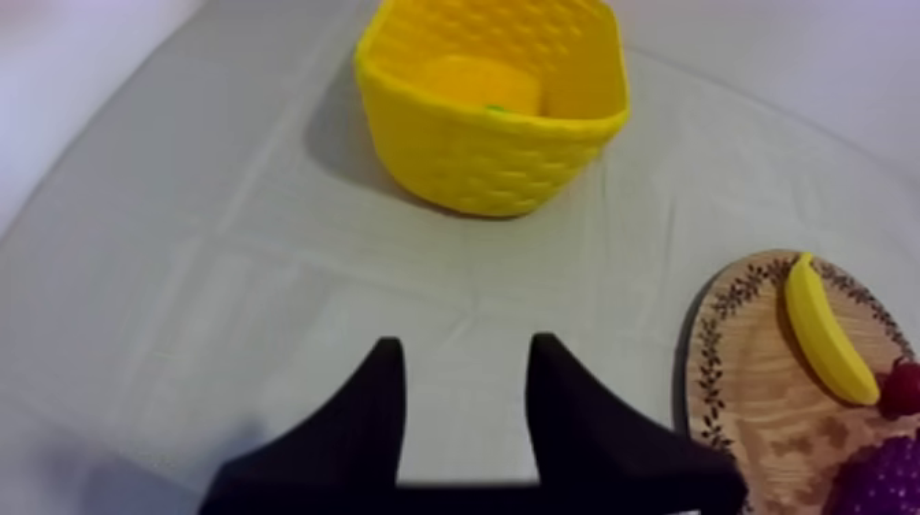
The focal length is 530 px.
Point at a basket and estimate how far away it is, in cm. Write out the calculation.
Position in the image: (493, 149)
Edge pixels: (363, 108), (629, 108)
Apparent size = 629 - 363 = 266 px
True size ≈ 18.4 cm
Distance = focal length * true size / apparent size = 530 * 18.4 / 266 = 36.7 cm
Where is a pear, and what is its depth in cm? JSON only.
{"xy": [486, 85], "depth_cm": 49.9}
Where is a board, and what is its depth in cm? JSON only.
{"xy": [746, 371], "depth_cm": 36.8}
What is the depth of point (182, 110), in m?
0.443
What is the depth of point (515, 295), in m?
0.386
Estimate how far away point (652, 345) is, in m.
0.377
